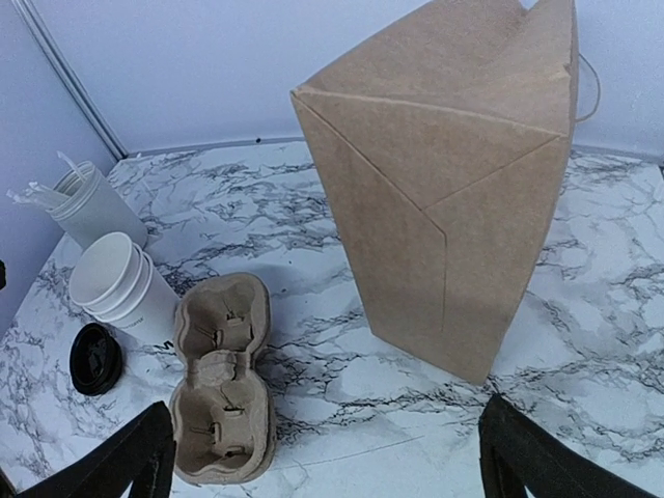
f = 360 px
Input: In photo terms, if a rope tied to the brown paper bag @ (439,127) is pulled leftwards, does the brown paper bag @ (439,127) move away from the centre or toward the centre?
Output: toward the centre
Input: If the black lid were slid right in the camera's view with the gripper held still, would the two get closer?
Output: yes
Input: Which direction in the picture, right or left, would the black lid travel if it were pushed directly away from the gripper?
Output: left
